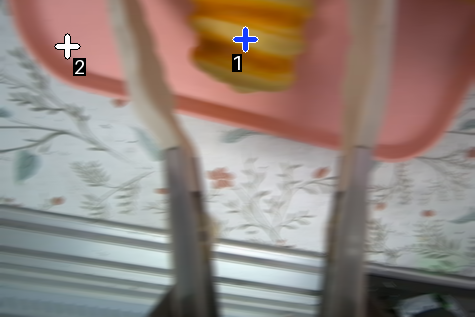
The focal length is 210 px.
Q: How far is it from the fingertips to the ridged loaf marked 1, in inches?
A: Close to 3.7 inches.
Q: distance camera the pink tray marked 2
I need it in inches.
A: Its depth is about 5.1 inches.
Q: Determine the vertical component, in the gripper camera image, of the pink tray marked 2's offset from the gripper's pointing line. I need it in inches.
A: Just 3.2 inches up.
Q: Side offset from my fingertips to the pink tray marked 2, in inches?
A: 4.8 inches to the left to line up with the pink tray marked 2.
